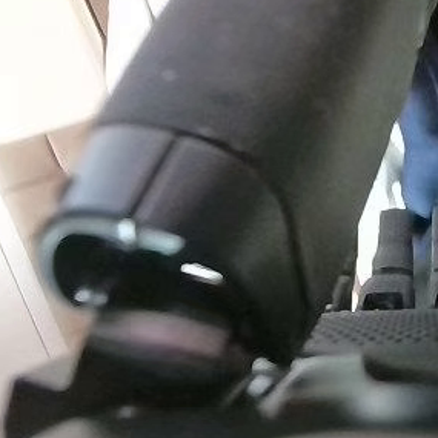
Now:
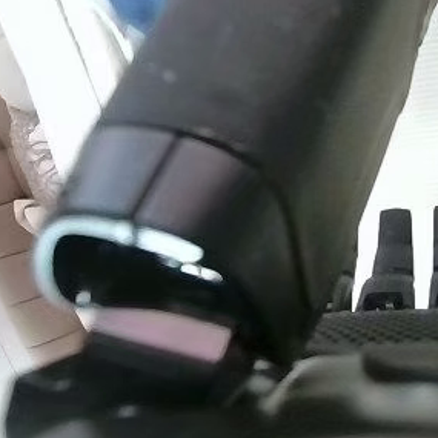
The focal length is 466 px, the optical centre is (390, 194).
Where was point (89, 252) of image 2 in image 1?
on the gripper
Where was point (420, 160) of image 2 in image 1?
out of view
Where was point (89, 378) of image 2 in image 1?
on the gripper
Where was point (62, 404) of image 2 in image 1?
on the gripper
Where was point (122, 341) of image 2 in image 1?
on the gripper
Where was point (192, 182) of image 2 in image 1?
on the gripper
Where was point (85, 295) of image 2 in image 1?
on the gripper
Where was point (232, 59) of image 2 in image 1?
on the gripper
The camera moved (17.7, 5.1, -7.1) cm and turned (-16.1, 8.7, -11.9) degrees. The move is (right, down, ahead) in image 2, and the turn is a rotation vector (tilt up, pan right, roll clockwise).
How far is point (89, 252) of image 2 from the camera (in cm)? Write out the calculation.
In image 1: it moves with the camera, so can't triangulate
Estimated depth ≈ 5.3 cm
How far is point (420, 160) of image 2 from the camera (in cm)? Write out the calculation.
In image 1: out of view, so can't triangulate
Estimated depth ≈ 34.9 cm
